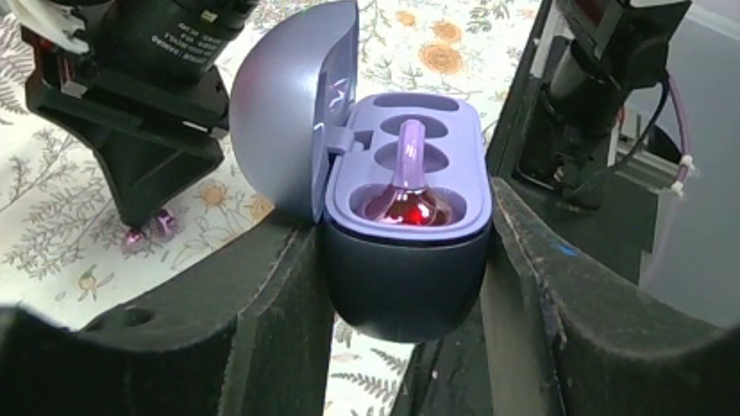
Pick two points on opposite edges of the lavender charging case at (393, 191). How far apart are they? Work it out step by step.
Actual size ≈ 5.4 cm
Endpoints: (280, 26), (471, 306)
Apparent size = √((471 − 280)² + (306 − 26)²) = 339 px
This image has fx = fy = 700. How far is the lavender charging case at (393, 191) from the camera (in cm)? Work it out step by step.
Distance from the camera = focal length × actual size / apparent size = 700 × 5.4 / 339 = 11.2 cm
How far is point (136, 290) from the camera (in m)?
0.38
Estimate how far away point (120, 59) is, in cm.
32.3
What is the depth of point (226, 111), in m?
0.36
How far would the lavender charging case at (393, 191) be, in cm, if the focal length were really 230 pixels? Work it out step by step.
Distance from the camera = focal length × actual size / apparent size = 230 × 5.4 / 339 = 3.7 cm
